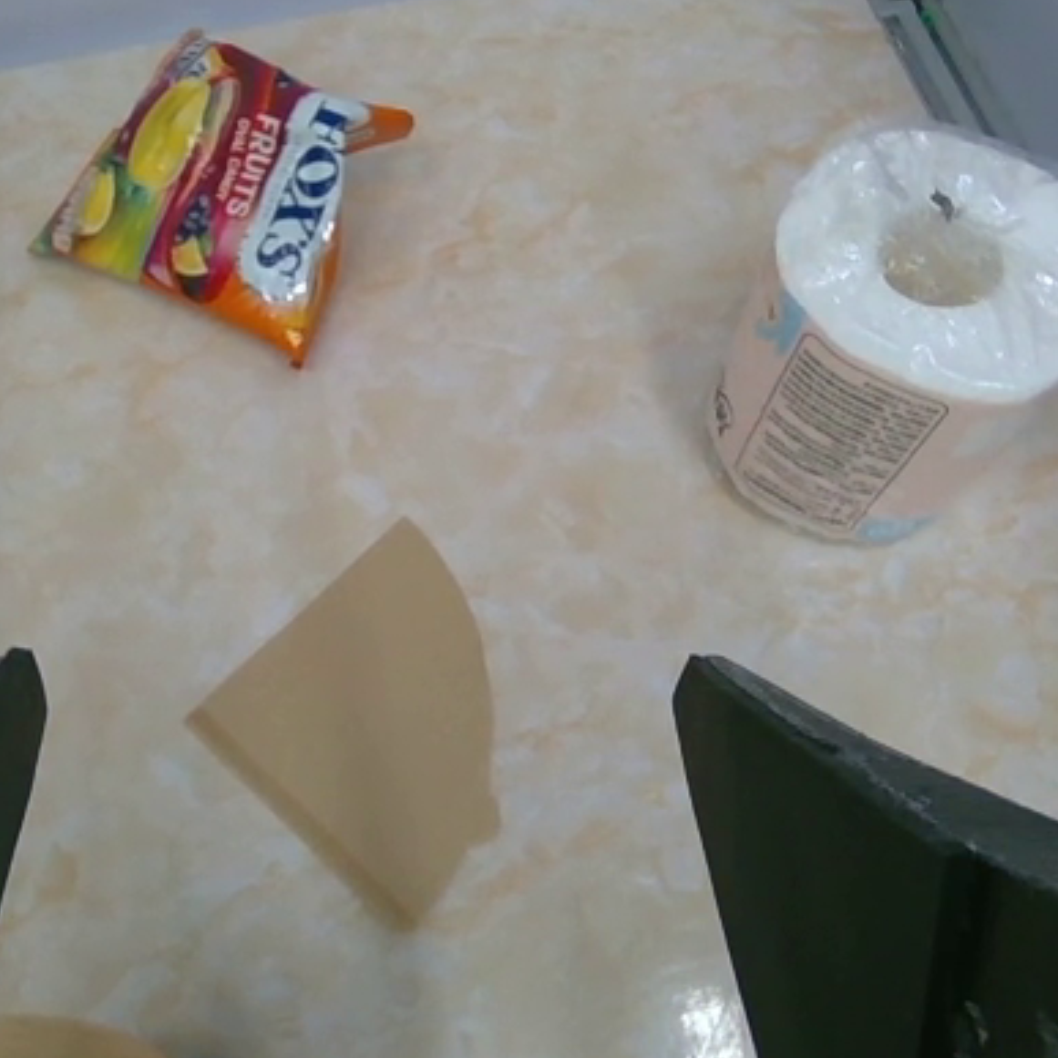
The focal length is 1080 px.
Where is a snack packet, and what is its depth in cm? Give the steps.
Location: (206, 203)
Opposite edges: (176, 292), (274, 67)
Size in pixels = sqrt((274 - 176)^2 + (292 - 67)^2) = 245 px
Actual size ≈ 10.4 cm
Depth = focal length * actual size / size in pixels = 1080 * 10.4 / 245 = 45.8 cm
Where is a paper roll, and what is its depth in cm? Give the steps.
Location: (941, 285)
Opposite edges: (843, 536), (998, 148)
Size in pixels = sqrt((998 - 843)^2 + (536 - 148)^2) = 418 px
Actual size ≈ 14.1 cm
Depth = focal length * actual size / size in pixels = 1080 * 14.1 / 418 = 36.4 cm
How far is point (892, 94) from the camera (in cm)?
51.7
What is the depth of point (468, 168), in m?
0.516
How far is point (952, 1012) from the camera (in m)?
0.081
